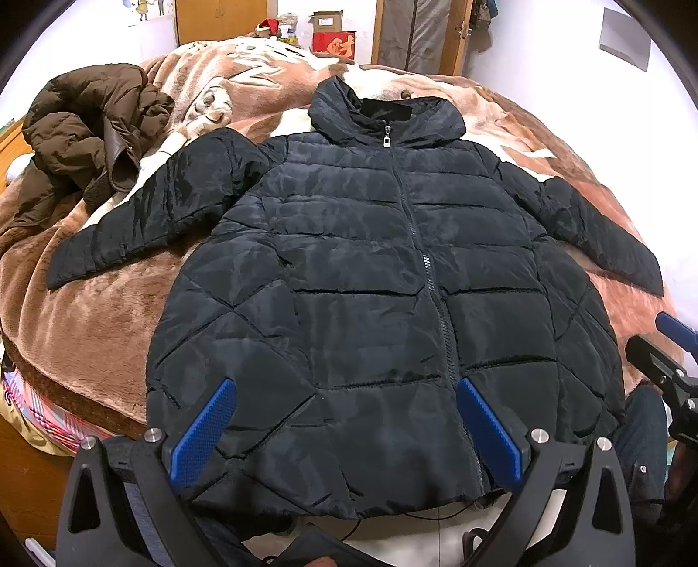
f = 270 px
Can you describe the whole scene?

A black padded jacket lies zipped up with its sleeves spread out on a bed covered by a fuzzy brown and cream blanket, and a bunched-up brown padded garment sits to its left. Behind the bed are white walls, wooden furniture and a few boxes. Black gripper parts with blue pads reach in from the bottom and right edges.

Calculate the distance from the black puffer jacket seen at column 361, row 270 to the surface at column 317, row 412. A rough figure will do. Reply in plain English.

Straight line: 0.14 m.

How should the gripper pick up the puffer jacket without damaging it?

Pinch a thick fold of the padded fabric gently, keep clear of the zipper, and lift slowly so the cloth doesn't snag.

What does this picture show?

A black quilted jacket is spread out on a bed with a brown patterned blanket, with black and blue gripper parts in the foreground.

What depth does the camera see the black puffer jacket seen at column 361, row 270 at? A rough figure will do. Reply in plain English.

Roughly 0.26 m.

